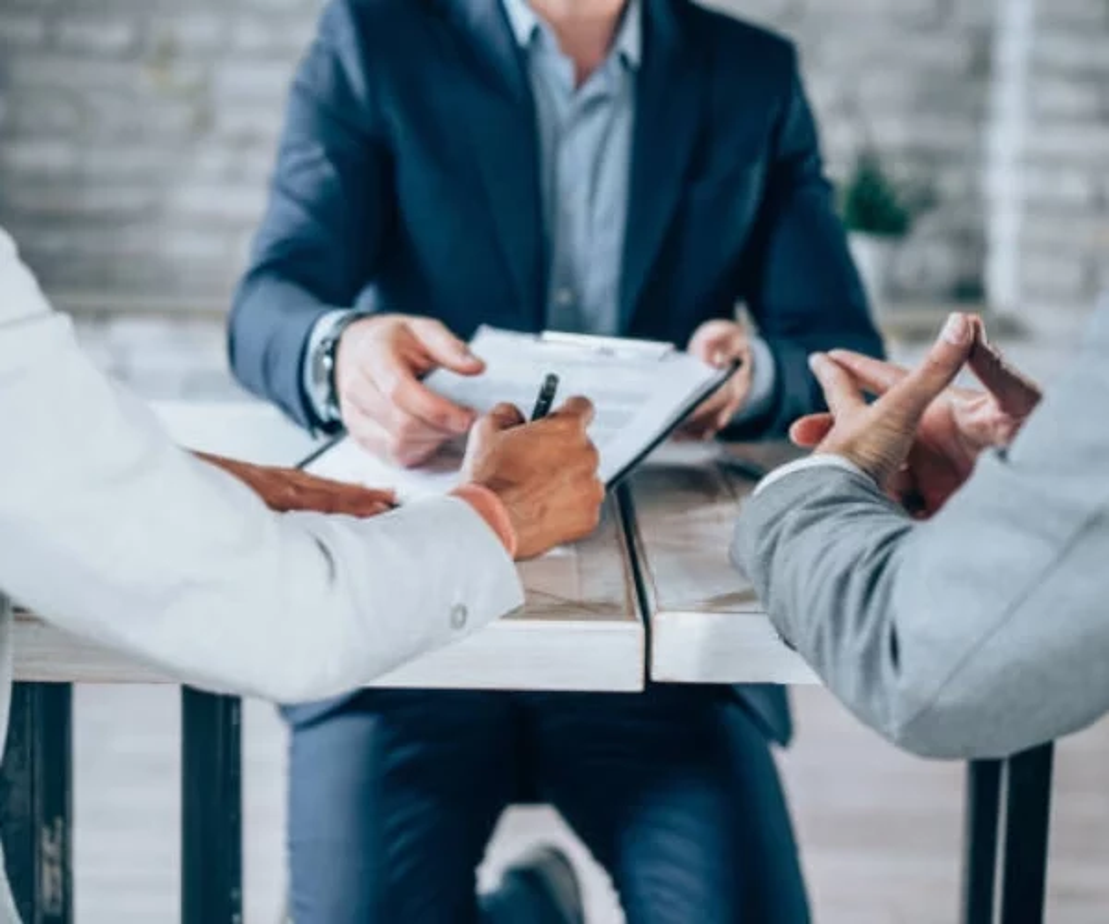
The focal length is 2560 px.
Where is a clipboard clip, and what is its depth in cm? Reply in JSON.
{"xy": [609, 344], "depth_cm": 179.8}
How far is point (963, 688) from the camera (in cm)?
126.1
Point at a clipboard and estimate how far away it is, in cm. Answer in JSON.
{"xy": [583, 368], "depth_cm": 176.2}
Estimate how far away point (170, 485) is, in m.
1.278
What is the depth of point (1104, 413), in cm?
121.8
